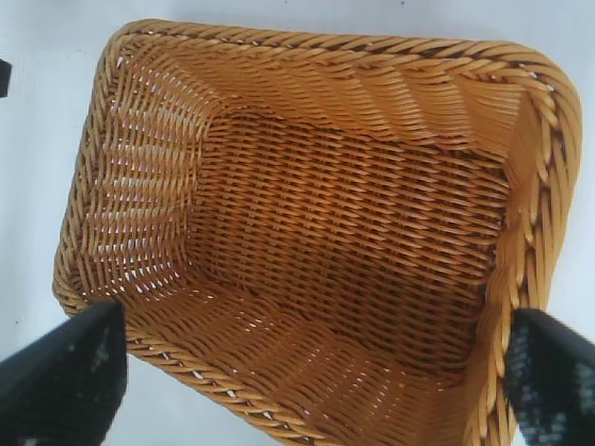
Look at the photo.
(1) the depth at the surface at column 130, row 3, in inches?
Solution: roughly 18.1in
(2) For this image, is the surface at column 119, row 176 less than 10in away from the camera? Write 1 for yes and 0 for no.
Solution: 0
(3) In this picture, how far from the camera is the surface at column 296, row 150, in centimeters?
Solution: roughly 35.4cm
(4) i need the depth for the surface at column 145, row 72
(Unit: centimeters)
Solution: roughly 34.7cm
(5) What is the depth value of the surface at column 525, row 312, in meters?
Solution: roughly 0.114m
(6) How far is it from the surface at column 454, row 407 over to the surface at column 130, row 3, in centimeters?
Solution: roughly 40.1cm
